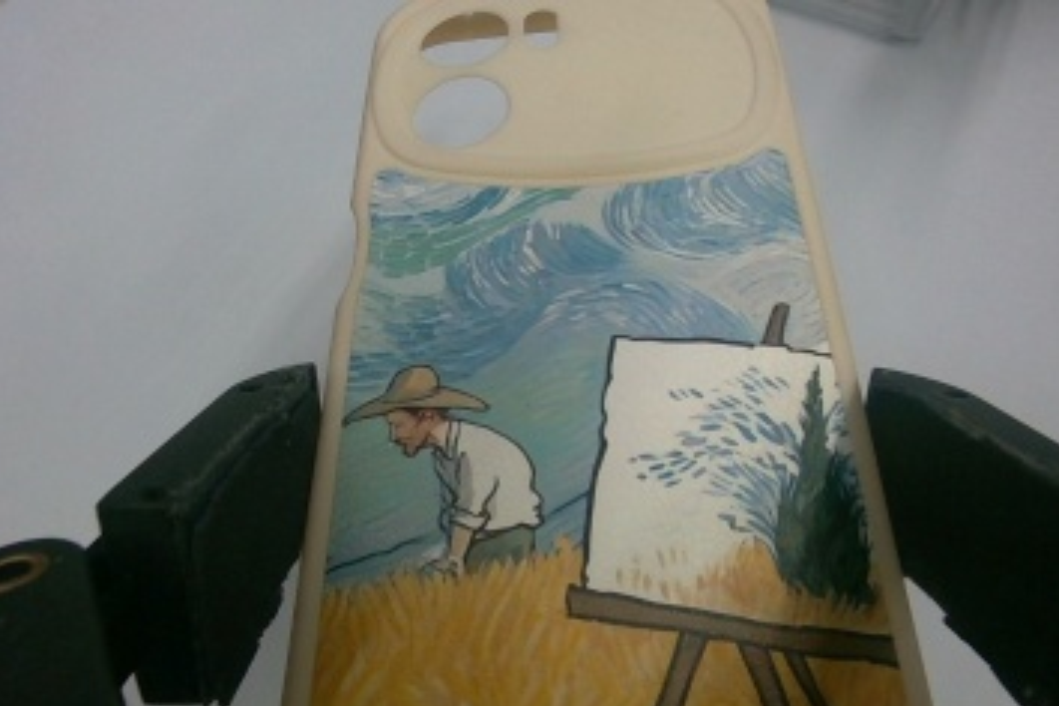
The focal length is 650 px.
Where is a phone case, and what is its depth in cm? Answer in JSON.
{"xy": [599, 548], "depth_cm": 7.7}
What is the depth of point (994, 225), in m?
0.236
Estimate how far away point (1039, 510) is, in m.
0.064
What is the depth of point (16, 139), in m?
0.256
